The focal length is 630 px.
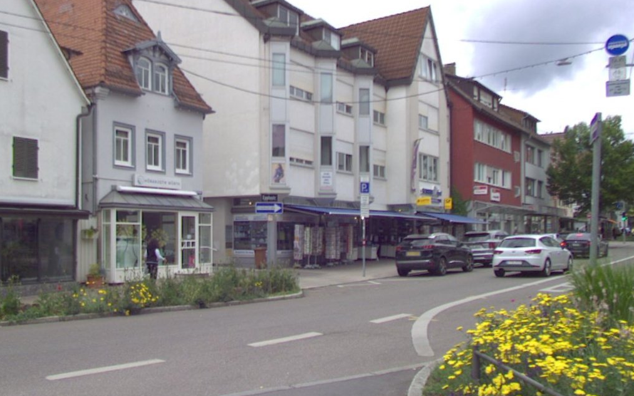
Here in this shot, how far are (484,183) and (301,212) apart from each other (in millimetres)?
22488

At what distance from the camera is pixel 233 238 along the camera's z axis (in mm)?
28347

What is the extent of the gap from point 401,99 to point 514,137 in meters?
19.5

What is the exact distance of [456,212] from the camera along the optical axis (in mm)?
43295

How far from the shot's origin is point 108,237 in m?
19.6

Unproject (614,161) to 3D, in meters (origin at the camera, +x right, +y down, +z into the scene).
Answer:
(23.71, -2.77, 54.50)

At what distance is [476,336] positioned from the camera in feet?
31.0

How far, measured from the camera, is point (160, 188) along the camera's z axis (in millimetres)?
22471

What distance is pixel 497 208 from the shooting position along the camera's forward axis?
149 feet

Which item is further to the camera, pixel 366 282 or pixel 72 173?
pixel 366 282

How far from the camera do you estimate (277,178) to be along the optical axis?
2692cm

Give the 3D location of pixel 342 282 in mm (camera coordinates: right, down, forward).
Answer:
(901, 2985, 23065)

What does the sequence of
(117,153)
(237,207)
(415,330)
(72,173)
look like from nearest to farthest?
(415,330) < (72,173) < (117,153) < (237,207)

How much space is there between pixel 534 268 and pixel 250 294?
10235 millimetres

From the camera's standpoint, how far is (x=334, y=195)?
100 feet

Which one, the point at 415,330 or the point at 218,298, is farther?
the point at 218,298

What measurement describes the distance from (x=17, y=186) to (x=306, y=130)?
1534 centimetres

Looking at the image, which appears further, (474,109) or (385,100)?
(474,109)

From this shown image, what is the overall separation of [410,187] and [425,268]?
12529 mm

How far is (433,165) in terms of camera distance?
4085cm

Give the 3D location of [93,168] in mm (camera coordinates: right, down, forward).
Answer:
(-7380, -953, 19883)

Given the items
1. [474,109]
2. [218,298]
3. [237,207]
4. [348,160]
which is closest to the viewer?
[218,298]

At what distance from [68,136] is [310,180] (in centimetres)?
1355
